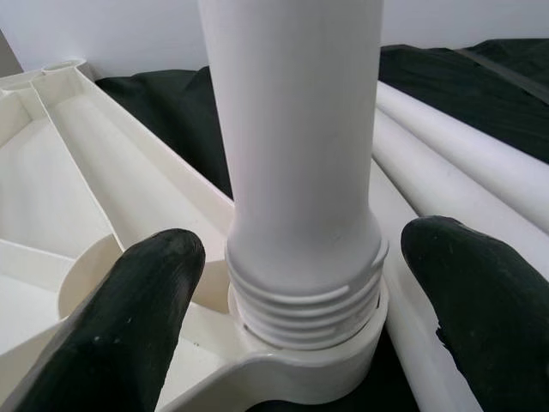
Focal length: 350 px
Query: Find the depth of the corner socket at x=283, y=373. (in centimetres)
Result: 9.6 cm from the camera.
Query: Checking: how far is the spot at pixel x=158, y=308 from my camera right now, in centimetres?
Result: Around 6.8 cm.
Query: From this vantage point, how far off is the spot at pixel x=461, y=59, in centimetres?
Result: The depth is 37.6 cm.
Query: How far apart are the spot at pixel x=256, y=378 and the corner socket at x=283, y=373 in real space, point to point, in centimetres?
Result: Around 1.0 cm.
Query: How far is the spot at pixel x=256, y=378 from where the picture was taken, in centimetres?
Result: About 10.1 cm from the camera.
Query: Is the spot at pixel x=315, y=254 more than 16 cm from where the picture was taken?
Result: no
